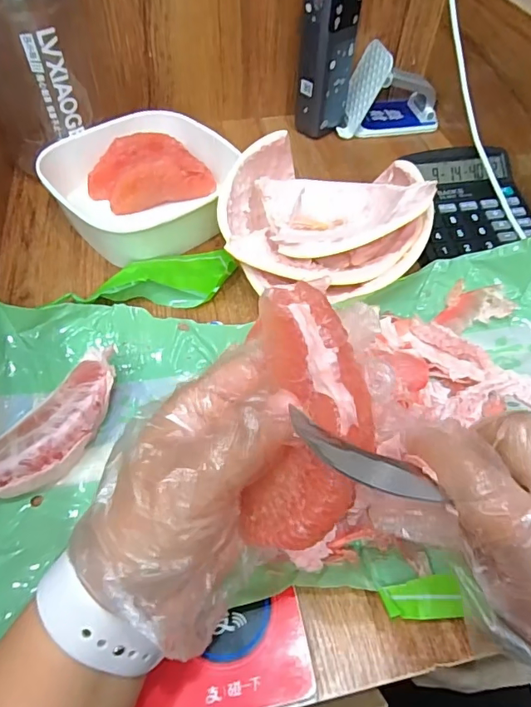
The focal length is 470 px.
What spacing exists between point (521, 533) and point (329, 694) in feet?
0.494

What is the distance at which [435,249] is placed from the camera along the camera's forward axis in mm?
423

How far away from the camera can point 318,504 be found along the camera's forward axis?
0.175 metres

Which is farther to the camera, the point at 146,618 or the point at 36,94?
the point at 36,94

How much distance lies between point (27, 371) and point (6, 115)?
0.286m

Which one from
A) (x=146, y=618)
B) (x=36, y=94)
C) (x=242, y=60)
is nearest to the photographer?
(x=146, y=618)

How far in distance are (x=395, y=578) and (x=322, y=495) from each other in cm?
11.7

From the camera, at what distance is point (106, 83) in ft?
1.727

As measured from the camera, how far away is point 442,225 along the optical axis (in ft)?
1.433

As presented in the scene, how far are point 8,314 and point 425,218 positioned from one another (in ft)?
1.086

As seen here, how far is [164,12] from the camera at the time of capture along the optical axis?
486 mm

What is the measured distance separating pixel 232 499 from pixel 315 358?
61 mm

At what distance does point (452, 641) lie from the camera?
255 mm

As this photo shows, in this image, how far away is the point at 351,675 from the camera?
9.65 inches

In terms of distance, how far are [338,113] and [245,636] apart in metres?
0.549

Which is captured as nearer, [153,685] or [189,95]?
[153,685]

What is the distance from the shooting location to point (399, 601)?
0.243 m

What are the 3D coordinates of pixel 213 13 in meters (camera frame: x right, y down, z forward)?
(-0.055, -0.361, 0.497)

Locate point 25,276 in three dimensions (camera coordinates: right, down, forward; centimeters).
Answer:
(-21.3, -6.8, 41.7)

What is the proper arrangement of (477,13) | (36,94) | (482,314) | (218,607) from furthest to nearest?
1. (477,13)
2. (36,94)
3. (482,314)
4. (218,607)

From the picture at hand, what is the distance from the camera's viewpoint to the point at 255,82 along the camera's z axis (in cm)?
56.4

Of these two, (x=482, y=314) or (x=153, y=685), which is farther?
(x=482, y=314)

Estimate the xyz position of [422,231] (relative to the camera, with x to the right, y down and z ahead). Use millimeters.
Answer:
(126, -97, 375)
